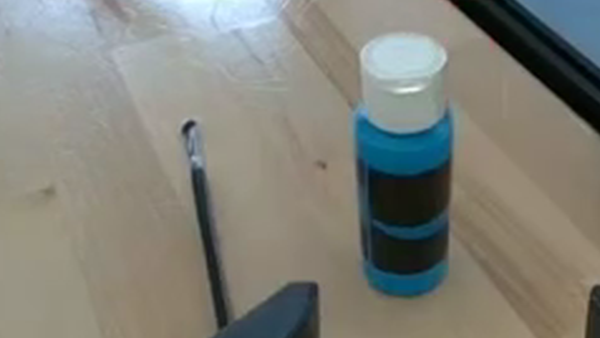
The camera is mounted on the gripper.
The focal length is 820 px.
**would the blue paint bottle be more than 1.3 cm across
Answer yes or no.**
yes

